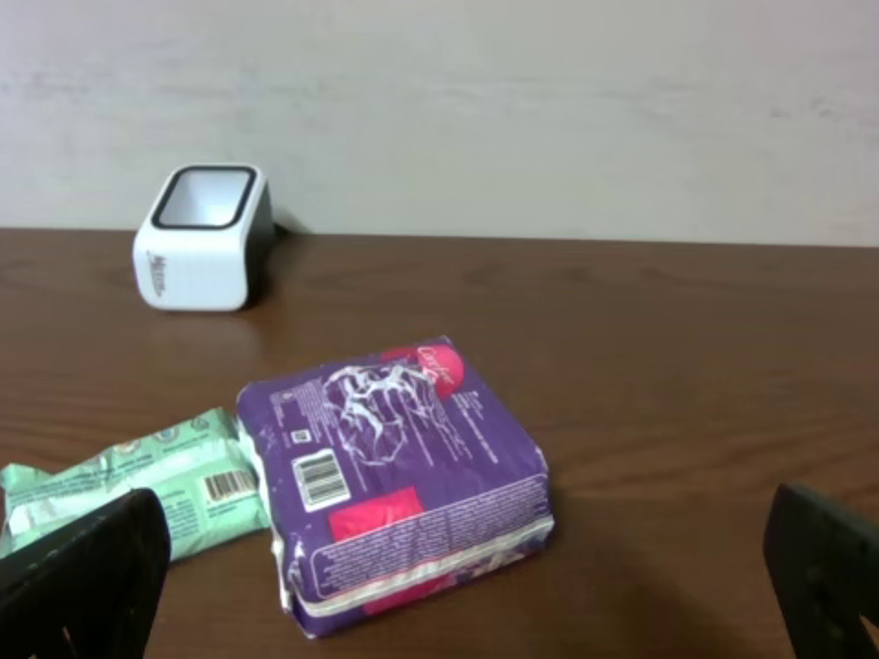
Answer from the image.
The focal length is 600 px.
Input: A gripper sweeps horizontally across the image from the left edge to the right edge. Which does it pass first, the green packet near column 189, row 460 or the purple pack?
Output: the green packet
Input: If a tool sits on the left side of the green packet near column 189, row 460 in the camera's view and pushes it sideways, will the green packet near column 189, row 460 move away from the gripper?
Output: no
